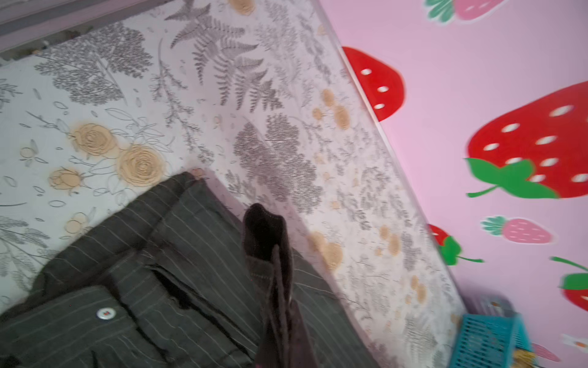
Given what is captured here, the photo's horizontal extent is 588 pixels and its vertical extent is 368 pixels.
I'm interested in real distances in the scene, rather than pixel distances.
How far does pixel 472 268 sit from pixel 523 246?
5.44 inches

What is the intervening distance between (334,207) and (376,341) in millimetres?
248

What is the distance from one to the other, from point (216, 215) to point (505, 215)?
1.746 ft

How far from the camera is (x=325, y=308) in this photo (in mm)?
305

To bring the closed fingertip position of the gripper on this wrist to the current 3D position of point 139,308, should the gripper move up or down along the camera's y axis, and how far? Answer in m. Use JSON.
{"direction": "down", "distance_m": 0.046}

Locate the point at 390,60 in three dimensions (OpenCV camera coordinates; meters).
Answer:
(0.182, -0.214, 0.356)

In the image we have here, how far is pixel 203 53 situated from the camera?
0.24 metres

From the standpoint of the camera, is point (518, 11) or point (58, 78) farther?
point (518, 11)

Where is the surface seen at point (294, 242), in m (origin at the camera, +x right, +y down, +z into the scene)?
(0.013, 0.066, 0.294)

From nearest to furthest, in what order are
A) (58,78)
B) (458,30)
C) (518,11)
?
(58,78) → (518,11) → (458,30)

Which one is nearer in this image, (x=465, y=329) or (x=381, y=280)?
(x=381, y=280)

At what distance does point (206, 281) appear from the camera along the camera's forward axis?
0.746ft

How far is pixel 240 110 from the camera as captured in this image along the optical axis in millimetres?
261

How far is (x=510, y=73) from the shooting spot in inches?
11.03

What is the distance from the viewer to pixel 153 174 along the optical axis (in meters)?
0.21

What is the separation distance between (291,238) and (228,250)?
93mm

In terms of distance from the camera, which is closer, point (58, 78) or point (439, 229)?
point (58, 78)

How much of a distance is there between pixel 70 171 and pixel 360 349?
1.426ft

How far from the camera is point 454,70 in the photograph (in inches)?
12.32

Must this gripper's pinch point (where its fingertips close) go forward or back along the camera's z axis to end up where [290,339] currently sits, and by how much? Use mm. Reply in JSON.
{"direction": "back", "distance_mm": 24}

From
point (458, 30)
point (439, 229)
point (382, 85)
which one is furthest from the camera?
point (439, 229)

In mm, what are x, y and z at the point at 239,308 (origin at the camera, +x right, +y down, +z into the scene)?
(-55, 130, 247)

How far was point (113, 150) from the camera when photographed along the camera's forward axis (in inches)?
7.63

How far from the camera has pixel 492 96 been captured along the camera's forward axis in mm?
306

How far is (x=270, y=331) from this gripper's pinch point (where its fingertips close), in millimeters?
22

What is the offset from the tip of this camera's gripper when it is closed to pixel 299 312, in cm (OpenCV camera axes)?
(0.6, -0.5, -1.0)

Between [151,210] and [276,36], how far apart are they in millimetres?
271
